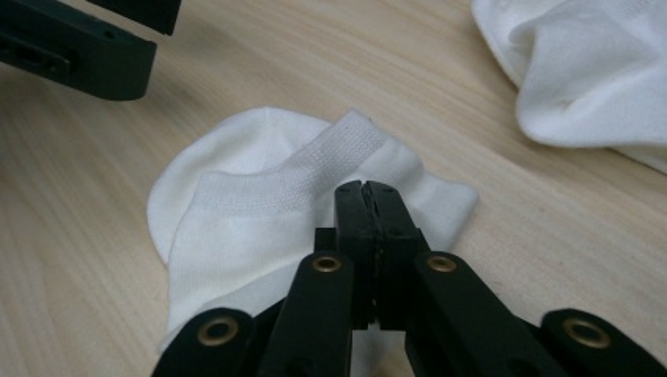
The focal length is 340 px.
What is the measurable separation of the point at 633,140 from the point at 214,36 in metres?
0.177

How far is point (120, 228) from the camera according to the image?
0.422 ft

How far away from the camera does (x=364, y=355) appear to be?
8.1cm

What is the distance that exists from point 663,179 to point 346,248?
11.4cm

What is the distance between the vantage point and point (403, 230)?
0.244 ft

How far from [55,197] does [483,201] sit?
0.546 ft

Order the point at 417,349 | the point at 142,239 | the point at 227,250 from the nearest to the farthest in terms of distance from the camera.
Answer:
the point at 417,349 < the point at 227,250 < the point at 142,239

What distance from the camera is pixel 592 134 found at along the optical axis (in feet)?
0.350

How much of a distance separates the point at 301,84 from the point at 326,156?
0.220 feet

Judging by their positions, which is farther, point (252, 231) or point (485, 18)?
point (485, 18)

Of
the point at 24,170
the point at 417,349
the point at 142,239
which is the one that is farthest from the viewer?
the point at 24,170

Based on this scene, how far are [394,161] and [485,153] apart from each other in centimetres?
4.8

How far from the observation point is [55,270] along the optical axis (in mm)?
124

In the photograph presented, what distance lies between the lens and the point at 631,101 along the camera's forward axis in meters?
0.109

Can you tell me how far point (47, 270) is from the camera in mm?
125

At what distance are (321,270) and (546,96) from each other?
0.097 meters

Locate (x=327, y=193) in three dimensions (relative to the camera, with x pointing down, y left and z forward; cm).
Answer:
(0.2, 0.1, 9.6)

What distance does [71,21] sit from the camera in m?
0.099

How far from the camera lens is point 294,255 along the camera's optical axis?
0.092 meters

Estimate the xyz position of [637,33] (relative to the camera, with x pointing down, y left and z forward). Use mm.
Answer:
(-54, -106, 119)

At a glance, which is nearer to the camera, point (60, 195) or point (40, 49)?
point (40, 49)

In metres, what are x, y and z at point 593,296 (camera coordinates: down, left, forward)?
(0.032, -0.077, 0.100)

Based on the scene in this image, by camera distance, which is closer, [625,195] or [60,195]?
[625,195]
